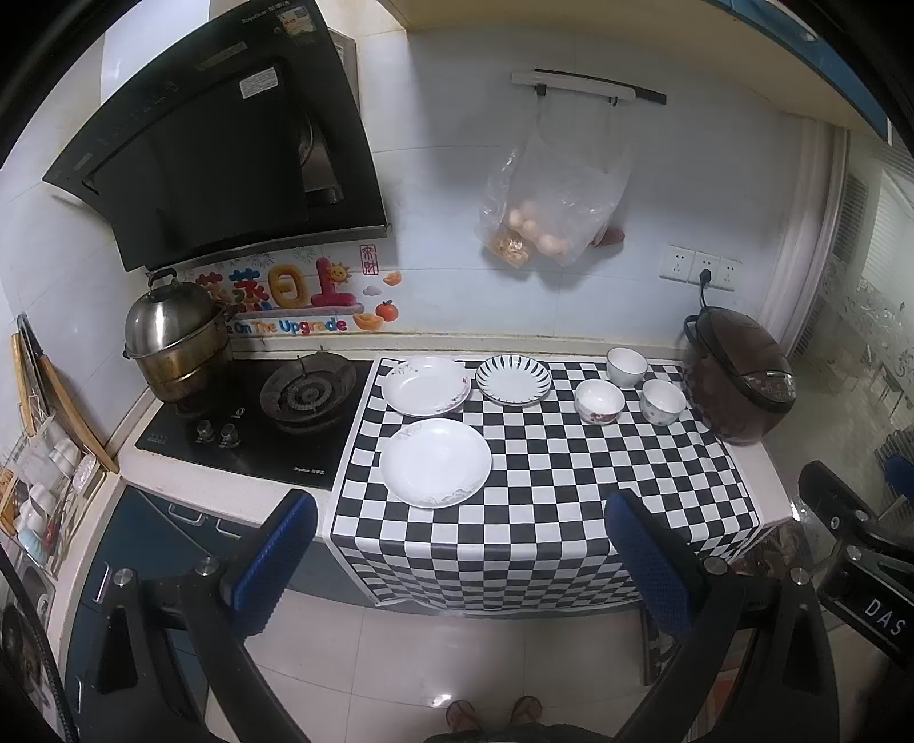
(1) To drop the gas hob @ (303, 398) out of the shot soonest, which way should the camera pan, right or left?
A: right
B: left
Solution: A: right
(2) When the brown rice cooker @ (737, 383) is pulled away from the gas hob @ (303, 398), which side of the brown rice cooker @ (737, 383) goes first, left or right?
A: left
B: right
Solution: B: right
